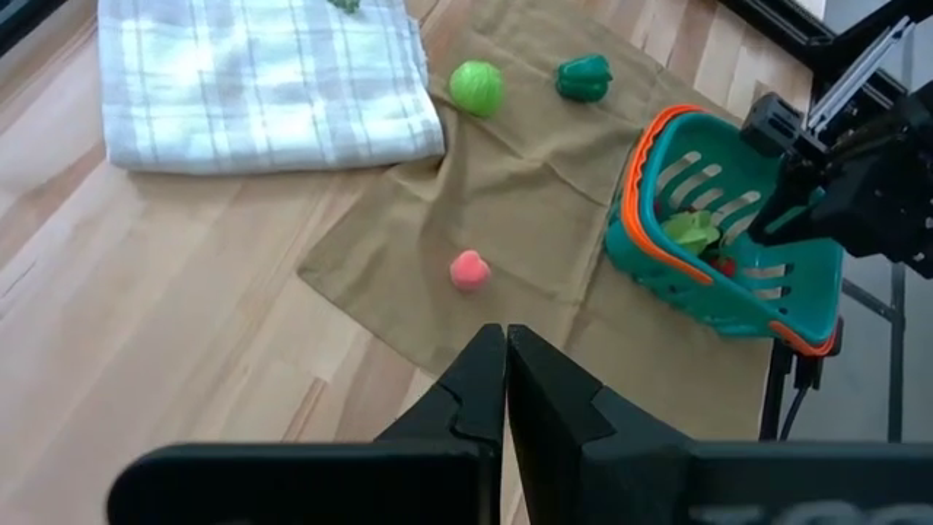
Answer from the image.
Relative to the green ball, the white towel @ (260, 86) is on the left in the image.
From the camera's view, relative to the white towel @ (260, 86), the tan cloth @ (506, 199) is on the right.
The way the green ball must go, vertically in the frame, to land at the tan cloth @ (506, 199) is down.
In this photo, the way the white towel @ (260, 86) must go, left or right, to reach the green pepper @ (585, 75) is right.
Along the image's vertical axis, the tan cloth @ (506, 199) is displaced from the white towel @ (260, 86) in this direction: down.
